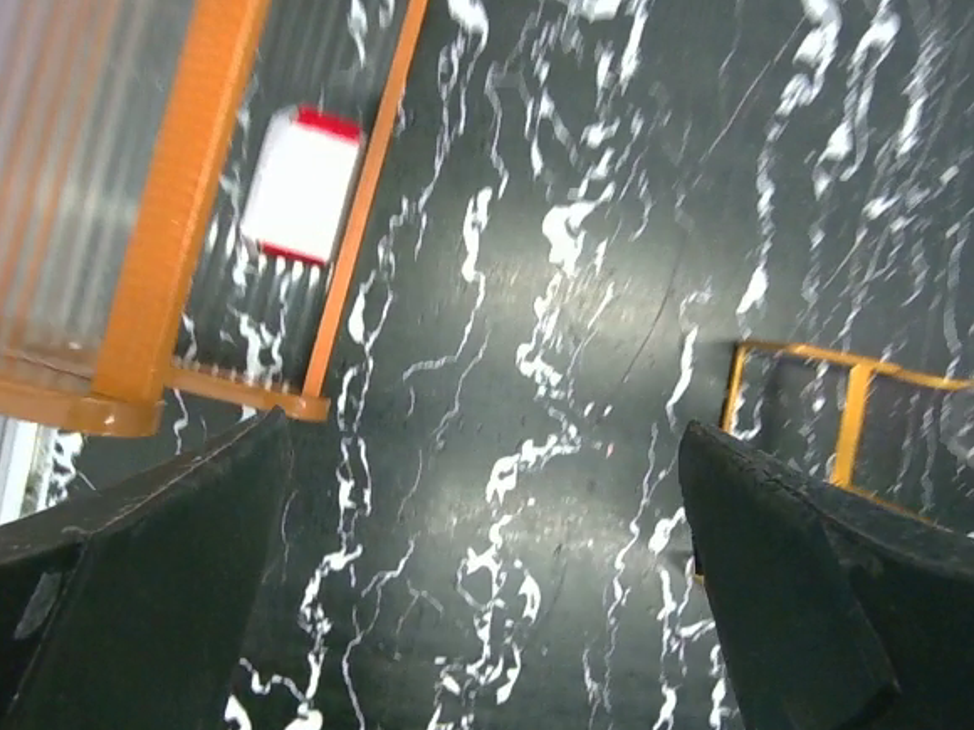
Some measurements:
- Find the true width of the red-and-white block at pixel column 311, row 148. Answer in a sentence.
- A grasp on the red-and-white block at pixel column 311, row 148 requires a jaw opening of about 5 centimeters.
